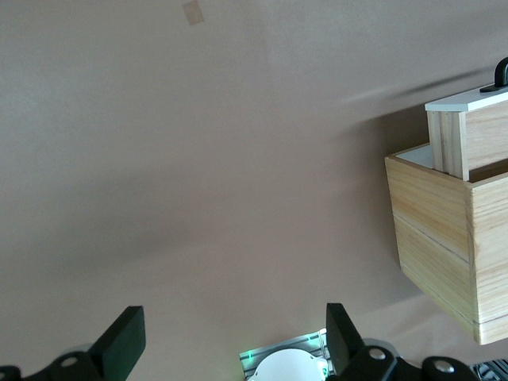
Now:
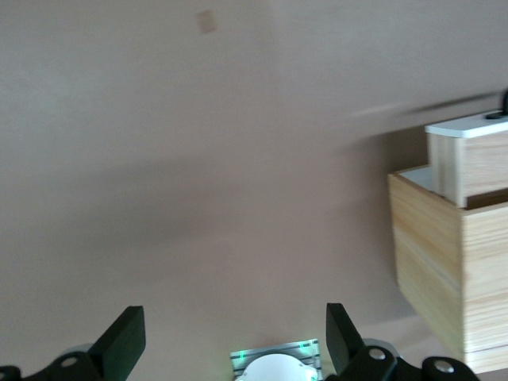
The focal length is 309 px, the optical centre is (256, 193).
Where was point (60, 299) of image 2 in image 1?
[55, 317]
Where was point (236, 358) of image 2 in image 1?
[246, 358]
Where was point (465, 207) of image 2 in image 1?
[469, 180]
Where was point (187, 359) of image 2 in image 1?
[195, 366]
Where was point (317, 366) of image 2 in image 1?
[327, 357]
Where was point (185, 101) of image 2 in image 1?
[176, 96]
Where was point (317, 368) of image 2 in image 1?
[327, 359]
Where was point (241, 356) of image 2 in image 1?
[250, 356]
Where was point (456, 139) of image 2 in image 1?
[457, 113]
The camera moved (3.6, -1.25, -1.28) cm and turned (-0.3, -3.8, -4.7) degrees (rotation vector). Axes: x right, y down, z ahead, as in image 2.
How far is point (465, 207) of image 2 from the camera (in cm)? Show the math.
Same point in image 1: (469, 180)
Lens distortion: small
Without the rotation = (469, 180) rotated by (0.3, 3.8, 4.7) degrees = (501, 197)
Shift in x = 501 - 465 = 36 px
Pixels from centre = 501 - 256 = 245 px
Depth = (focal length * move right - pixels from centre * move ahead) / shift = (309 * 3.6 - 245 * (-1.28)) / 36 = (1112.4 - (-313.6)) / 36 = 1426 / 36 = 39.6 cm
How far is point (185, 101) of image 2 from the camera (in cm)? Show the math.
Same point in image 1: (176, 96)
Lens distortion: small
Without the rotation = (176, 96) rotated by (0.3, 3.8, 4.7) degrees = (206, 90)
Shift in x = 206 - 185 = 21 px
Pixels from centre = 206 - 256 = -50 px
Depth = (focal length * move right - pixels from centre * move ahead) / shift = (309 * 3.6 - (-50) * (-1.28)) / 21 = (1112.4 - 64) / 21 = 1048.4 / 21 = 49.9 cm
